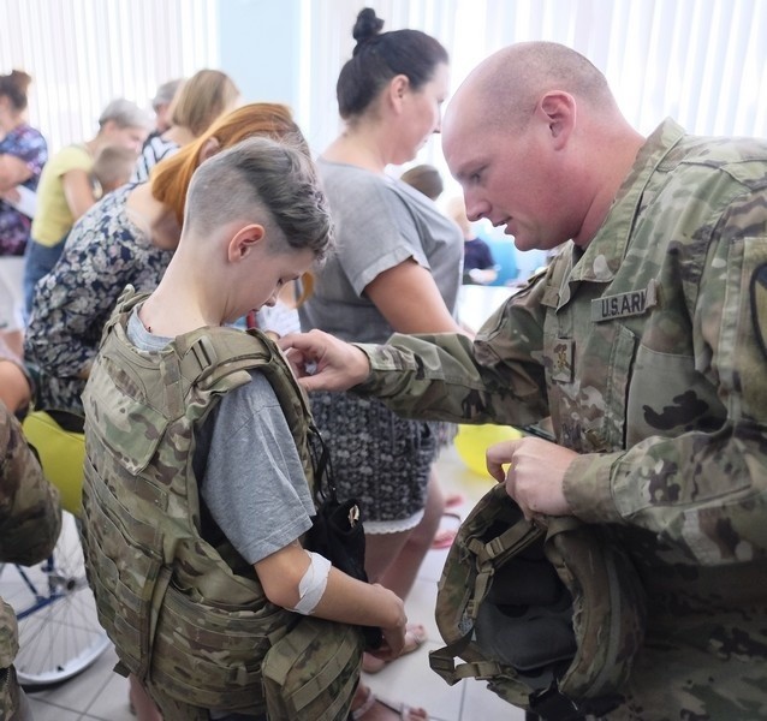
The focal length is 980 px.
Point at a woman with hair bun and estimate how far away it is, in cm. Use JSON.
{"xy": [386, 287], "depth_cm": 216.6}
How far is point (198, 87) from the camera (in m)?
2.65
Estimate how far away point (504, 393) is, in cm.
199.6
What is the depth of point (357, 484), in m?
2.34
